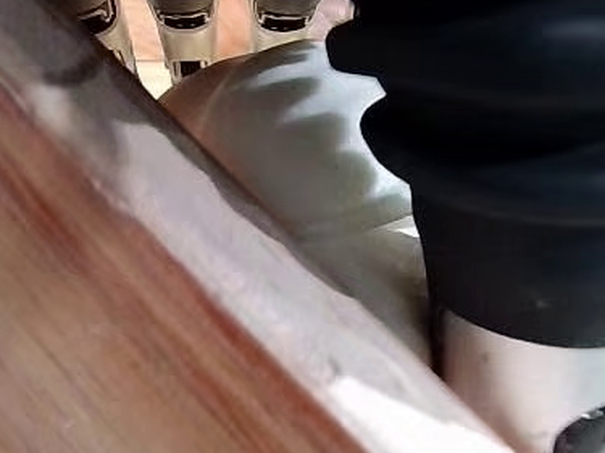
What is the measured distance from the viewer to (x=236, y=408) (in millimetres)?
69

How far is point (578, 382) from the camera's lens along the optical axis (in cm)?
7.7

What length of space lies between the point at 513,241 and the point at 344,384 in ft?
0.095

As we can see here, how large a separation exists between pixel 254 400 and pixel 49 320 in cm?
3.5

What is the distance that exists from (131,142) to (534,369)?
0.070 metres

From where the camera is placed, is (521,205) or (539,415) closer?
(521,205)

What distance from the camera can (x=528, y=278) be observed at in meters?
0.069

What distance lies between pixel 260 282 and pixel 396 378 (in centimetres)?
2.4

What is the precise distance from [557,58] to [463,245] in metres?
0.027

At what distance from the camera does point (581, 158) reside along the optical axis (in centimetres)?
5.6

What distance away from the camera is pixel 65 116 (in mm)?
67

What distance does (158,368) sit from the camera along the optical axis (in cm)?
7.0

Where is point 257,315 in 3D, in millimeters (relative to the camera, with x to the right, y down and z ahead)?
(-6, 12, 67)

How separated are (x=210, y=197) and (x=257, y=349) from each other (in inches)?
0.95

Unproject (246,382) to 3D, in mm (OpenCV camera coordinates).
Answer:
(-8, 22, 68)

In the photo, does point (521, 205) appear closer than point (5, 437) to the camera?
Yes

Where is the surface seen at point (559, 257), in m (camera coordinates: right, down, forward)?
(0.032, 0.004, 0.066)

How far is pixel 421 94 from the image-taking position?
0.192 ft

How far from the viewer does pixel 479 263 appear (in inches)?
2.78

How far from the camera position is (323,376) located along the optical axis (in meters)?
0.067
